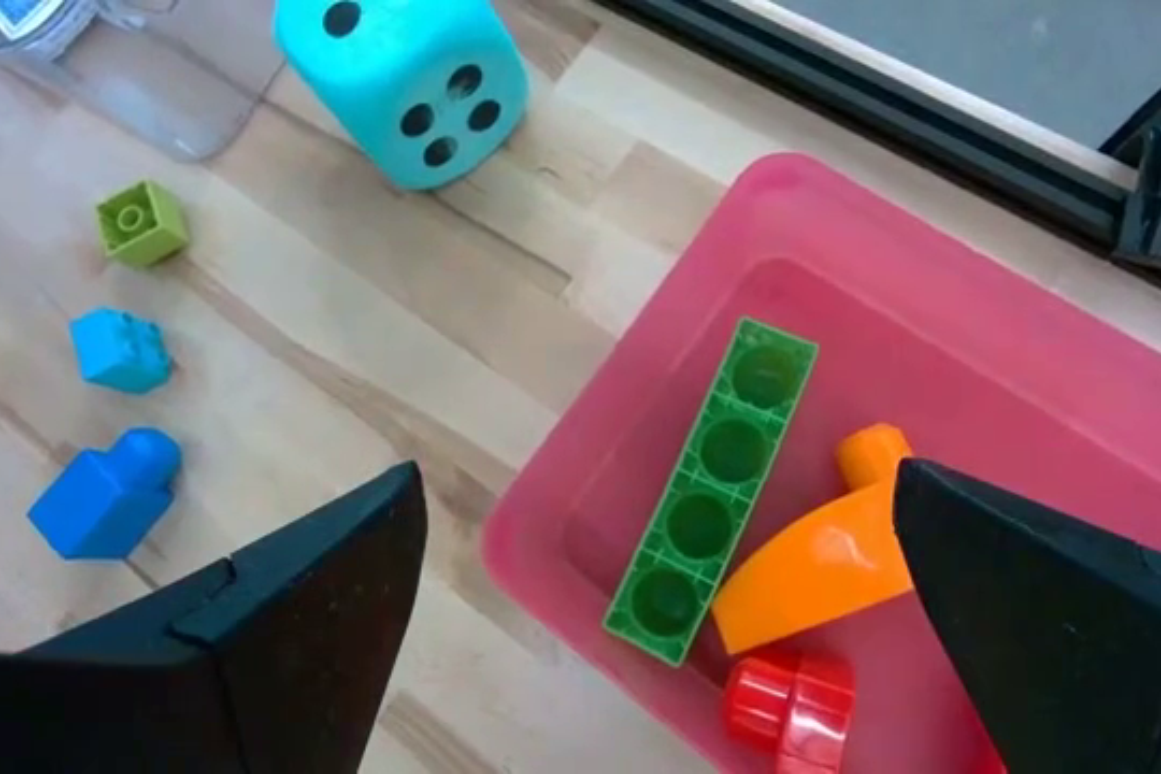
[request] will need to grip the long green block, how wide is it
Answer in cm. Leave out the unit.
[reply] 3.2
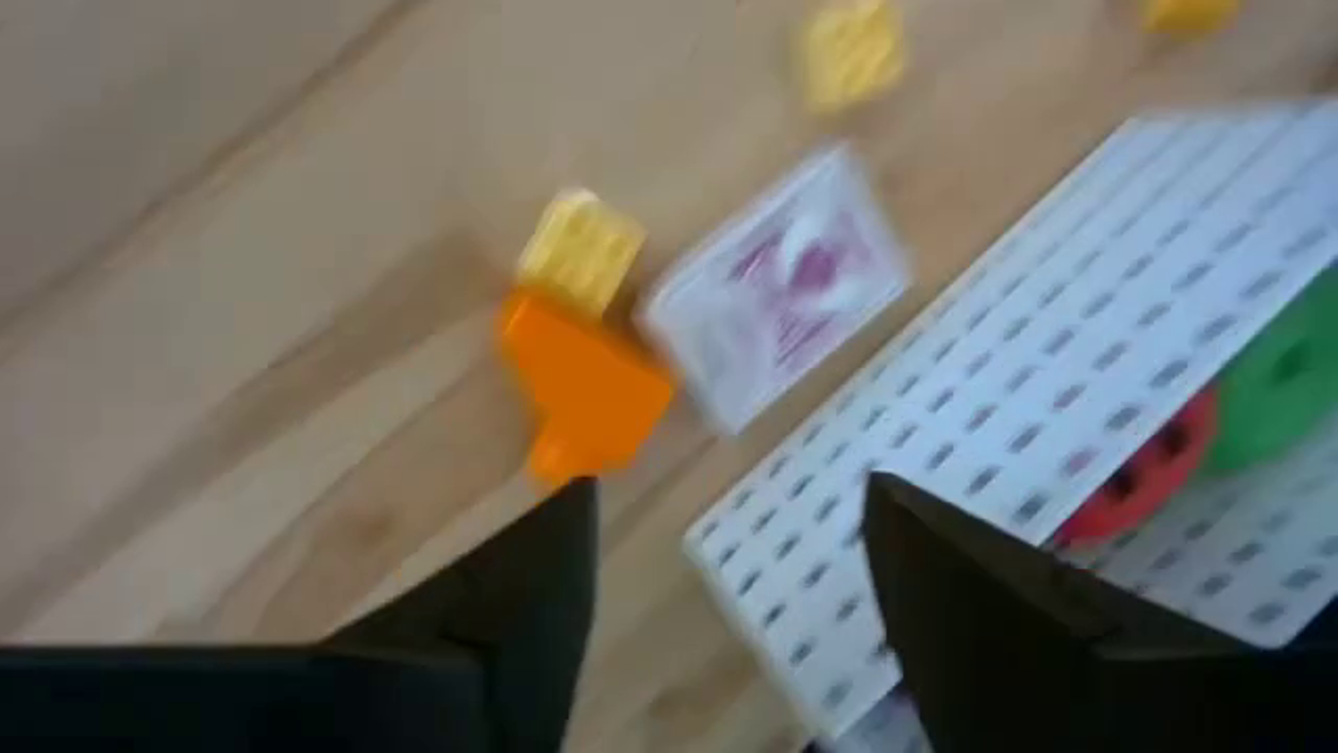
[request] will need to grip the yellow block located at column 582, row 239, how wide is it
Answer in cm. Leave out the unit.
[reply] 3.5
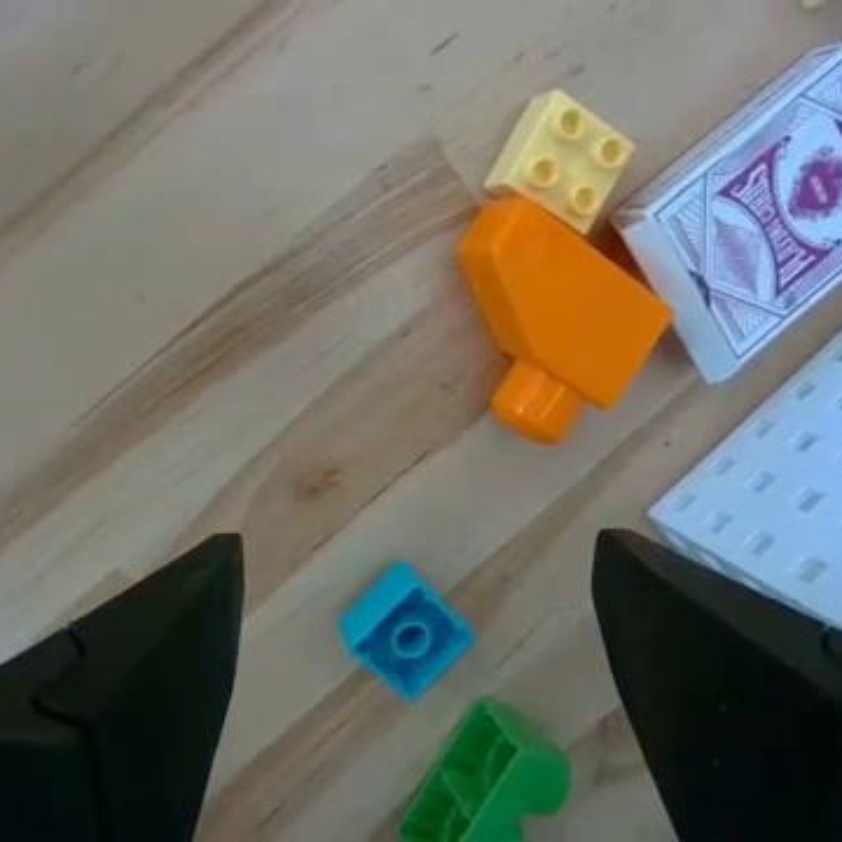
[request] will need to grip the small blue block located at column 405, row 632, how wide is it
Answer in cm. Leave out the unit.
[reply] 3.8
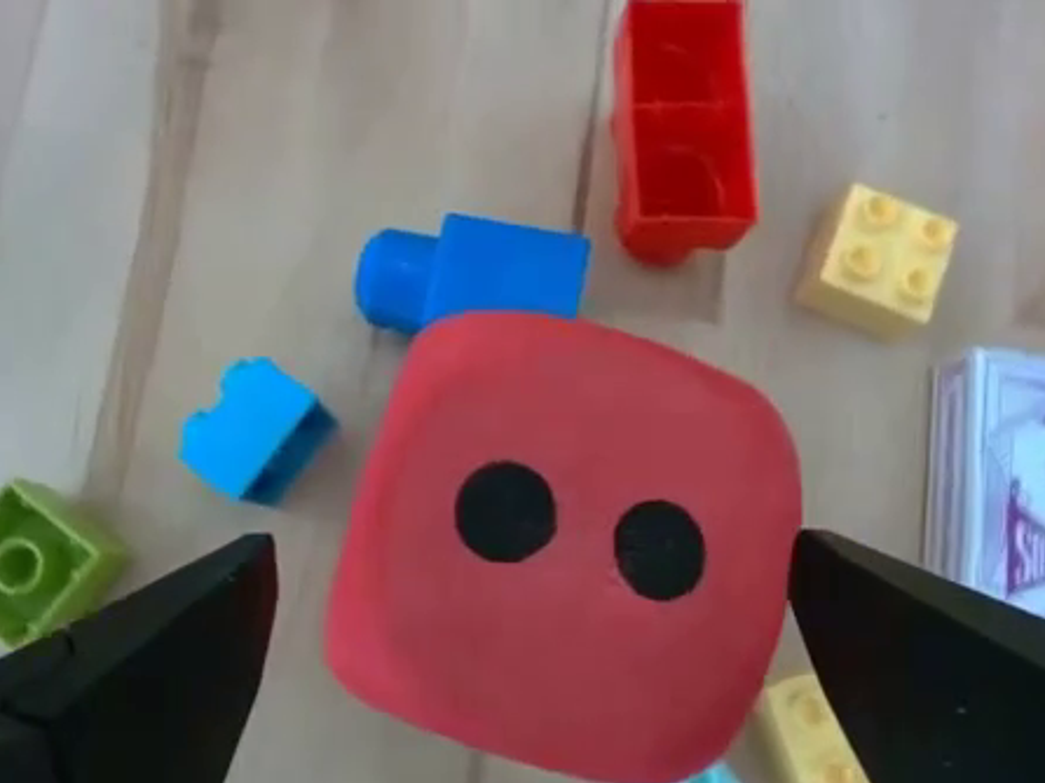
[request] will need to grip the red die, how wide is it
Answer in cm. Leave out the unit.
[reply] 7.9
